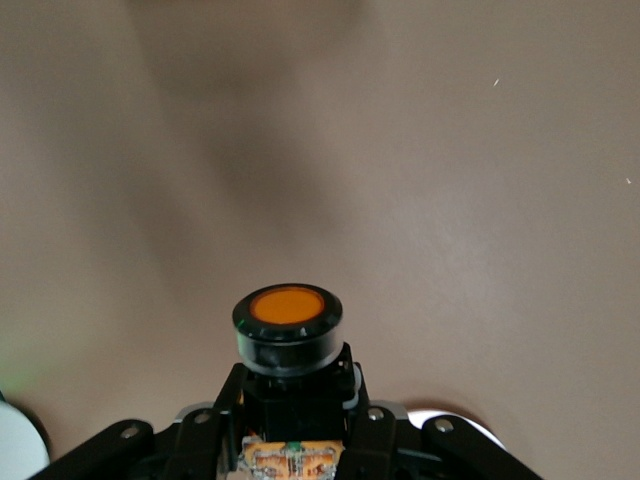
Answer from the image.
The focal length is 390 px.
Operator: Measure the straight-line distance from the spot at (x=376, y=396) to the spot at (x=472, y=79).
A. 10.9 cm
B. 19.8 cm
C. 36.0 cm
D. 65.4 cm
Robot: C.
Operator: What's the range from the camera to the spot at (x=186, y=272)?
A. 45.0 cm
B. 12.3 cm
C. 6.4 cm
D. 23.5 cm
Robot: A.
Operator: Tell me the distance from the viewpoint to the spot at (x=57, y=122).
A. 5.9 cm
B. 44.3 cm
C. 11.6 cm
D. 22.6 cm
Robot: B.
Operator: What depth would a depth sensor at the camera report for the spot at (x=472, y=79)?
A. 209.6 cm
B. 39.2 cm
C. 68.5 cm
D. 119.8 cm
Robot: B.
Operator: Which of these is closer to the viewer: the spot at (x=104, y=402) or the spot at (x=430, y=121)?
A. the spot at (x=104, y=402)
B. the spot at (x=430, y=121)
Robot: B.
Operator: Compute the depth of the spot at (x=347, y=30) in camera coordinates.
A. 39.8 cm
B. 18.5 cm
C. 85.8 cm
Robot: A.
